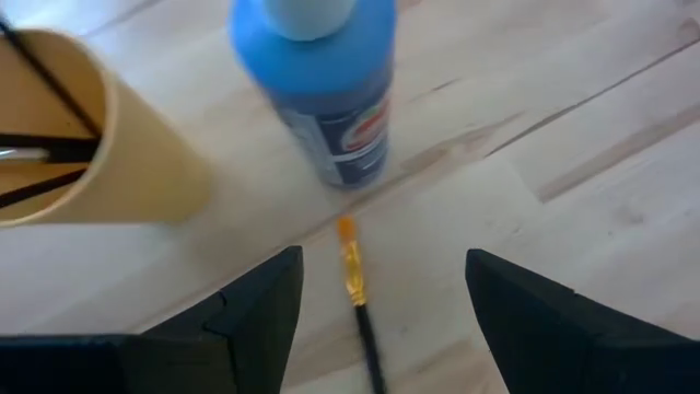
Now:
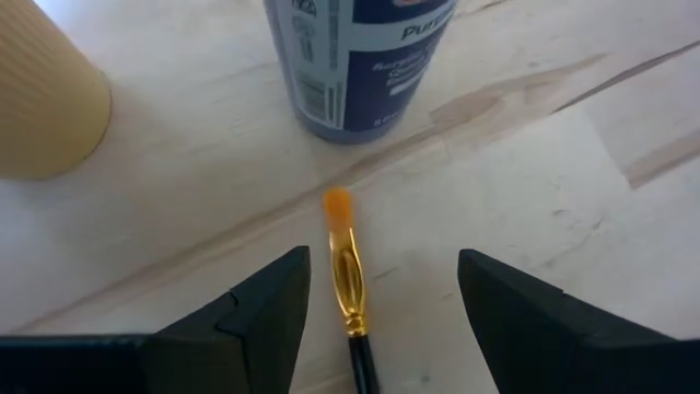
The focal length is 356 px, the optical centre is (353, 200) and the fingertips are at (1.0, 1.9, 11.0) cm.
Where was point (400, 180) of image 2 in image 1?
[386, 207]
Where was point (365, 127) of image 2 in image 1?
[356, 181]
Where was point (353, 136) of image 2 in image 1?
[352, 185]
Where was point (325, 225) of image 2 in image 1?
[337, 239]
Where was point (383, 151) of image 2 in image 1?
[373, 191]
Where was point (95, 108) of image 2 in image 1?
[200, 180]
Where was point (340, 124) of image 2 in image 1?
[341, 182]
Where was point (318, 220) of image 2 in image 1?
[334, 237]
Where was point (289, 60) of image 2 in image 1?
[305, 151]
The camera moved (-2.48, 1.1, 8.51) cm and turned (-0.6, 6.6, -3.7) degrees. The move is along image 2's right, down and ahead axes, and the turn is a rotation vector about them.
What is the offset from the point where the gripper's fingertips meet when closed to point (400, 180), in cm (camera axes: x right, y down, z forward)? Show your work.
In image 1: (386, 207)
Lens distortion: small
Without the rotation = (386, 207) rotated by (0.6, -6.6, 3.7) degrees = (345, 204)
Disparity in x = 345 - 400 = -55 px
Pixels from centre = 345 - 353 = -8 px
Depth = (focal length * move right - pixels from centre * move ahead) / disparity = (356 * (-2.48) - (-8) * 8.51) / (-55) = (-882.88 - (-68.08)) / (-55) = -814.8 / (-55) = 14.8 cm
Right of the camera = (x - centre x) * depth / focal length = (400 - 353) * 14.8 / 356 = 2.0 cm
Down from the camera = (y - centre y) * depth / focal length = (180 - 200) * 14.8 / 356 = -0.8 cm
From the fingertips = (right, down, depth) - fingertips = (2.0, -0.8, 14.8) - (1.0, 1.9, 11.0) = (1.0, -2.7, 3.8) cm
If I closed now, would that point be between the fingertips? no
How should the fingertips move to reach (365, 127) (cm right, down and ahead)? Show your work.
In image 1: (356, 181)
Lens distortion: small
Without the rotation = (356, 181) rotated by (0.6, -6.6, 3.7) degrees = (316, 176)
Disparity in x = 316 - 365 = -49 px
Pixels from centre = 316 - 353 = -37 px
Depth = (focal length * move right - pixels from centre * move ahead) / disparity = (356 * (-2.48) - (-37) * 8.51) / (-49) = (-882.88 - (-314.87)) / (-49) = -568.01 / (-49) = 11.6 cm
Right of the camera = (x - centre x) * depth / focal length = (365 - 353) * 11.6 / 356 = 0.4 cm
Down from the camera = (y - centre y) * depth / focal length = (127 - 200) * 11.6 / 356 = -2.4 cm
From the fingertips = (right, down, depth) - fingertips = (0.4, -2.4, 11.6) - (1.0, 1.9, 11.0) = (-0.6, -4.3, 0.6) cm
If I closed now, would that point be between the fingertips? no
